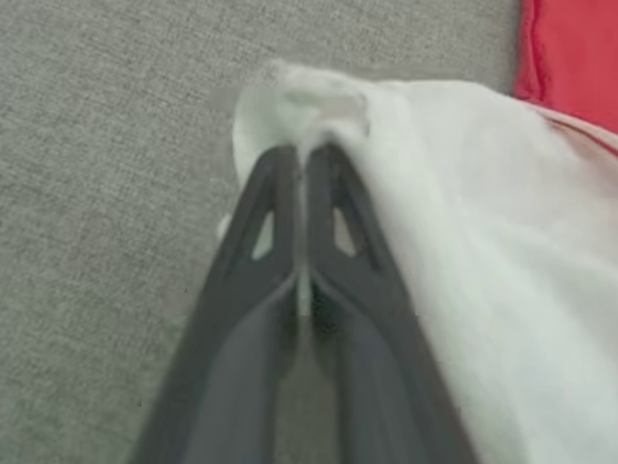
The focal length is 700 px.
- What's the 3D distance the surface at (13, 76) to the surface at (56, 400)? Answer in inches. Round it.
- 3 in
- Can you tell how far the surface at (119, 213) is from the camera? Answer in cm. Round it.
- 15 cm
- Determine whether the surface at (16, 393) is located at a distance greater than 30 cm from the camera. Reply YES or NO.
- NO
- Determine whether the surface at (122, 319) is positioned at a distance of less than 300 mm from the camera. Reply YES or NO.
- YES
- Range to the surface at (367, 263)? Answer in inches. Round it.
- 3 in
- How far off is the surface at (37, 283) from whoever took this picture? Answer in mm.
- 143 mm
